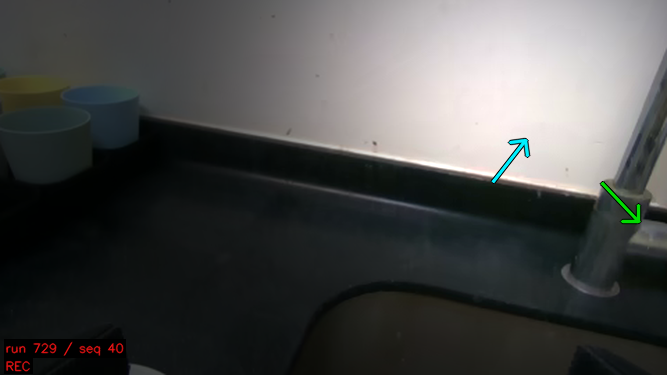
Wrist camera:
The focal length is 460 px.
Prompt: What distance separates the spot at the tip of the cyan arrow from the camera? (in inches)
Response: The spot at the tip of the cyan arrow lies at roughly 18.5 inches from the camera.

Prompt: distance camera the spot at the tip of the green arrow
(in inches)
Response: The z-distance from the camera to the spot at the tip of the green arrow is 14.0 inches.

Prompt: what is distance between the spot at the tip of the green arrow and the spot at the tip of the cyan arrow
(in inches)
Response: The distance of the spot at the tip of the green arrow from the spot at the tip of the cyan arrow is about 5.7 inches.

